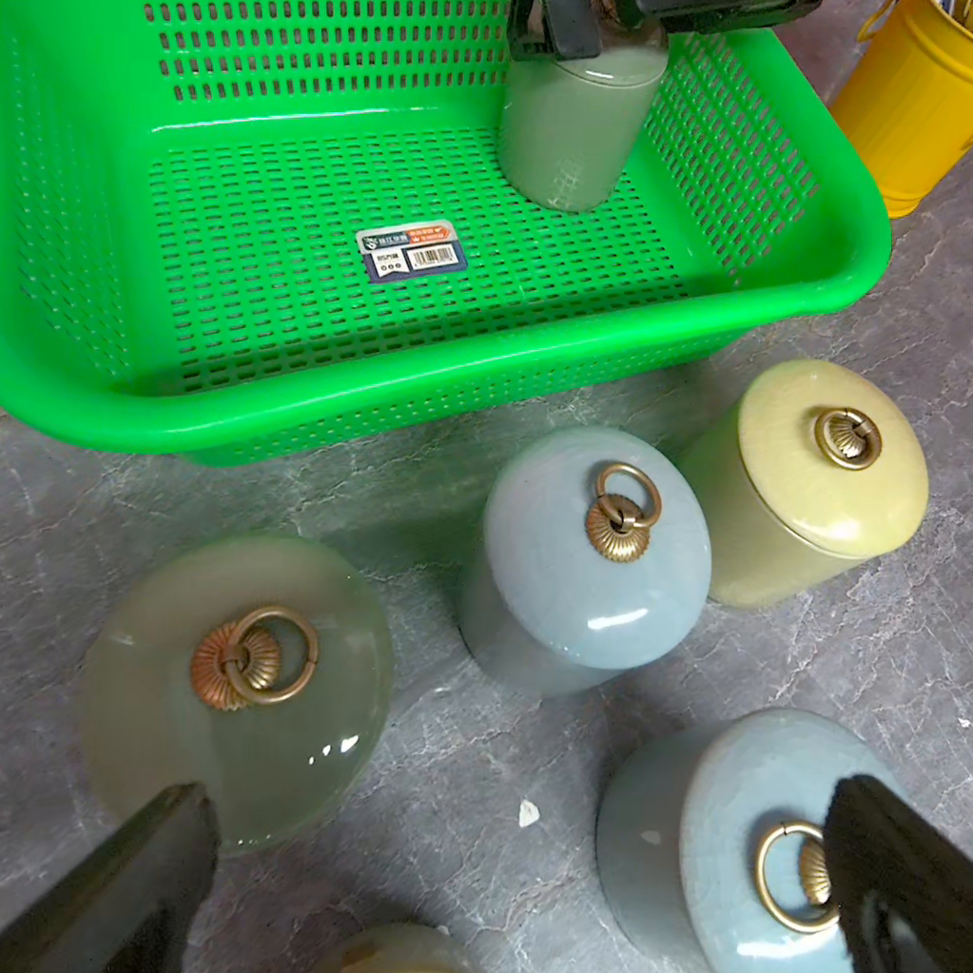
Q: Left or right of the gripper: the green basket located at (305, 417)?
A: Left
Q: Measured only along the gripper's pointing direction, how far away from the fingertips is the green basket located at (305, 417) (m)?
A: 0.120 meters
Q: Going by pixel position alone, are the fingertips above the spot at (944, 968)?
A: Yes
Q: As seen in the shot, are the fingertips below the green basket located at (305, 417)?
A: Yes
